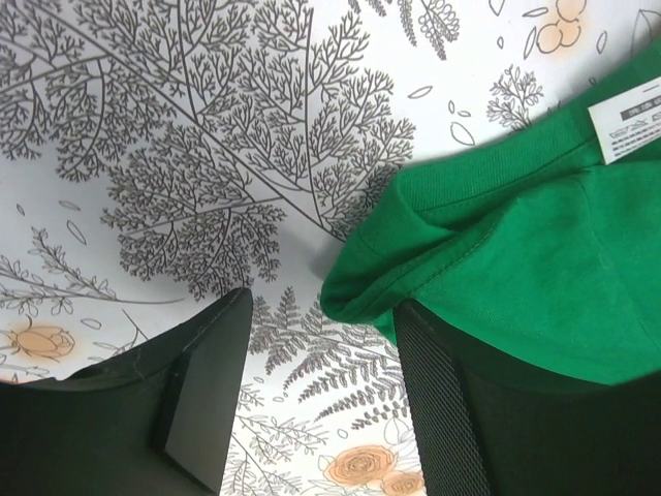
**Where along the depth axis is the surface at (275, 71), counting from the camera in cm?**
11.3

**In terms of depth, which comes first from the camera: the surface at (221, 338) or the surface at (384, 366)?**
surface at (221, 338)

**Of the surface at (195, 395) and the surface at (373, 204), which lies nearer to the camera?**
surface at (195, 395)

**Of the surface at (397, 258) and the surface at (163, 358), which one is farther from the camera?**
surface at (397, 258)

